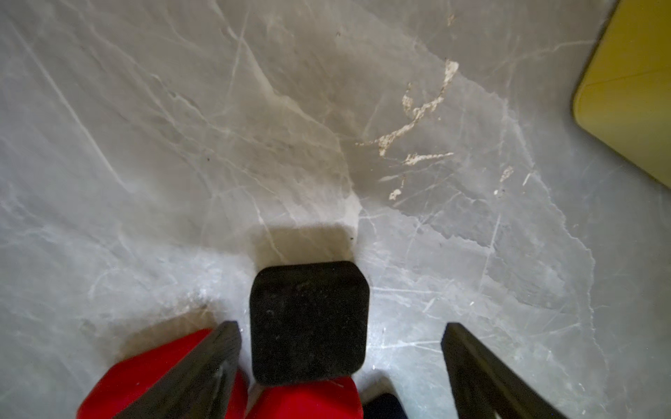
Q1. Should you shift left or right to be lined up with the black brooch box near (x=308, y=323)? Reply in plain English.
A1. Left, no doubt.

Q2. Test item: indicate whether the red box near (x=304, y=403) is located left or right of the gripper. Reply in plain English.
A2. Left, judging by the image.

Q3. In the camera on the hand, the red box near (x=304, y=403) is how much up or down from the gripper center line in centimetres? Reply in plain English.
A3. Jog 5.9 cm down.

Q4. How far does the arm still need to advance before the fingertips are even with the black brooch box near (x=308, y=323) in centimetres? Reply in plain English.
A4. Close to 1.5 cm.

